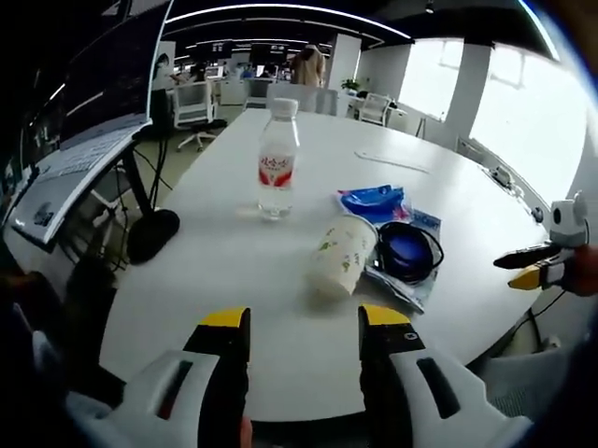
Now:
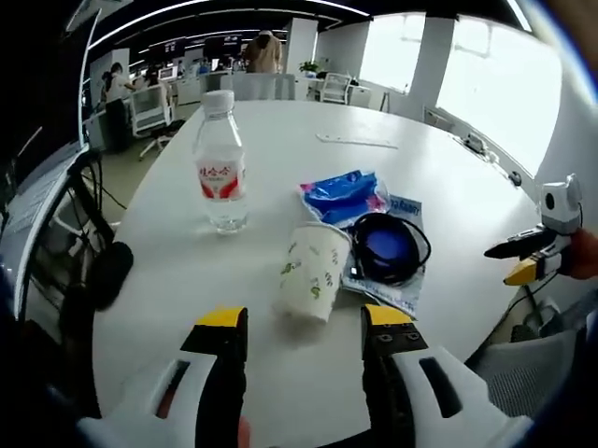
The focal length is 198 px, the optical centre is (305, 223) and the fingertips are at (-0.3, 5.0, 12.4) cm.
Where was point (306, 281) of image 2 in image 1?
[339, 257]
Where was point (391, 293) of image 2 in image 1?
[405, 288]
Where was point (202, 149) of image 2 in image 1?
[266, 143]
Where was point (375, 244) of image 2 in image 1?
[396, 245]
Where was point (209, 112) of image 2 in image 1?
[276, 113]
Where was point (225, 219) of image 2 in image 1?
[272, 207]
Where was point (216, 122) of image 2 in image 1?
[281, 123]
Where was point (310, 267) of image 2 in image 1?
[344, 246]
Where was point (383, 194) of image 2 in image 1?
[408, 208]
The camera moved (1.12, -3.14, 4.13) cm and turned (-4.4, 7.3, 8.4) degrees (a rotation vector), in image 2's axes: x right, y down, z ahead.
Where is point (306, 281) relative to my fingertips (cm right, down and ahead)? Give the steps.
Same point in image 1: (339, 257)
Lens distortion: small
Without the rotation = (339, 257) rotated by (4.4, -7.3, -8.4) degrees = (317, 238)
Disparity in y = 238 - 281 = -43 px
Pixels from centre = 238 - 223 = 15 px
Depth = (focal length * move down - pixels from centre * move ahead) / disparity = (198 * (-3.14) - 15 * 4.13) / (-43) = (-621.72 - 61.95) / (-43) = -683.67 / (-43) = 15.9 cm
Right of the camera ~ 0.1 cm
Down from the camera ~ 4.9 cm
Offset = (right, down, depth) - fingertips = (0.1, 4.9, 15.9) - (-0.3, 5.0, 12.4) = (0.4, -0.1, 3.5) cm
If I closed now, would that point be between the fingertips? no
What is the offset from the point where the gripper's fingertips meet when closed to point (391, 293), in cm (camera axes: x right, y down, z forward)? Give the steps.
Same point in image 1: (405, 288)
Lens distortion: large, but it has little effect on this depth
Without the rotation = (405, 288) rotated by (4.4, -7.3, -8.4) degrees = (380, 256)
Disparity in y = 256 - 293 = -37 px
Pixels from centre = 256 - 223 = 33 px
Depth = (focal length * move down - pixels from centre * move ahead) / disparity = (198 * (-3.14) - 33 * 4.13) / (-37) = (-621.72 - 136.29) / (-37) = -758.01 / (-37) = 20.5 cm
Right of the camera ~ 10.0 cm
Down from the camera ~ 8.2 cm
Offset = (right, down, depth) - fingertips = (10.0, 8.2, 20.5) - (-0.3, 5.0, 12.4) = (10.3, 3.2, 8.1) cm
If I closed now, would that point be between the fingertips? no
